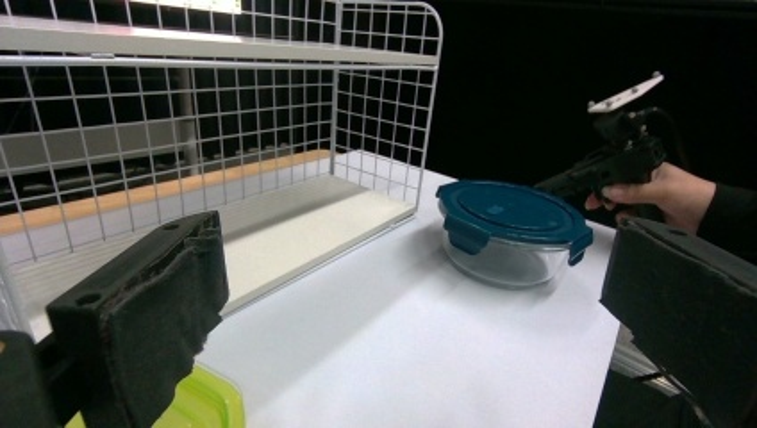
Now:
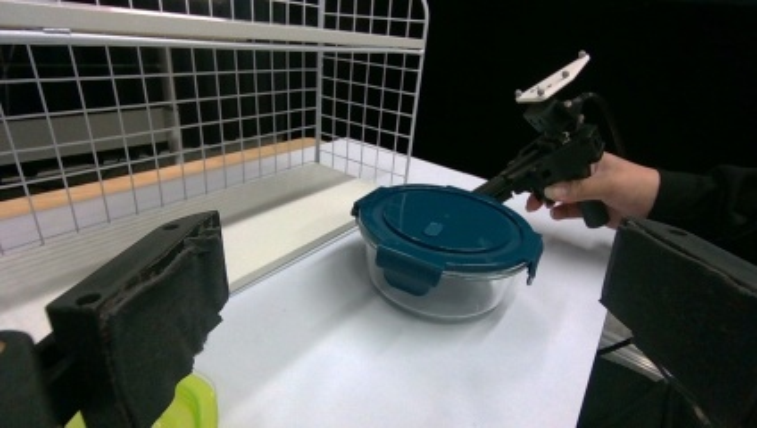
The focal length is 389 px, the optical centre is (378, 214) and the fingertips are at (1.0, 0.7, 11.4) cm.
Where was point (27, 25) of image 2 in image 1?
[76, 51]
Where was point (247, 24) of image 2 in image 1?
[267, 45]
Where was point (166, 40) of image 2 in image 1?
[193, 61]
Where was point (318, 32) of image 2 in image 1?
[335, 51]
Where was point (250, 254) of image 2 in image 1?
[271, 262]
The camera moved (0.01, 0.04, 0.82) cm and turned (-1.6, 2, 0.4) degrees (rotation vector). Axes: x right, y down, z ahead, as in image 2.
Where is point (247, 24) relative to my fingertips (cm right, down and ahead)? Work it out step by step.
Match in image 1: (267, 45)
Lens distortion: small
Corrected for the turn = (267, 45) rotated by (1.6, -2, -0.4) degrees = (249, 31)
Parallax in y = 31 - 24 = 7 px, too small to triangulate
Estimated depth ≈ 24.4 cm
Right of the camera ≈ -8.3 cm
Down from the camera ≈ -12.1 cm
Offset = (right, down, depth) - fingertips = (-8.3, -12.1, 24.4) - (1.0, 0.7, 11.4) = (-9.3, -12.8, 13.0) cm
Would closing now pinch that exact spot? no
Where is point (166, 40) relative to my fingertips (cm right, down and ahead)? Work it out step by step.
Match in image 1: (193, 61)
Lens distortion: small
Corrected for the turn = (193, 61) rotated by (1.6, -2, -0.4) degrees = (173, 47)
Parallax in x = 173 - 166 = 7 px, too small to triangulate
Estimated depth ≈ 20.9 cm
Right of the camera ≈ -11.5 cm
Down from the camera ≈ -9.5 cm
Offset = (right, down, depth) - fingertips = (-11.5, -9.5, 20.9) - (1.0, 0.7, 11.4) = (-12.5, -10.2, 9.5) cm
Would closing now pinch that exact spot? no
